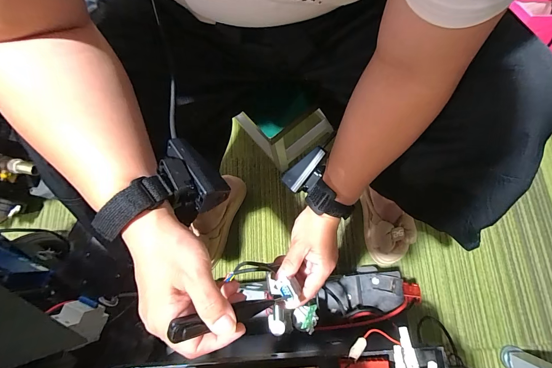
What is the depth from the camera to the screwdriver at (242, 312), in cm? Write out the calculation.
Edge pixels: (167, 333), (281, 299)
Actual span parallel to the image plane ≈ 10.4 cm
Span in the image = √((281 − 167)² + (333 − 299)²) = 119 px
Focal length ≈ 290 px
Distance = focal length × actual span / span in the image = 290 × 10.4 / 119 = 25.3 cm
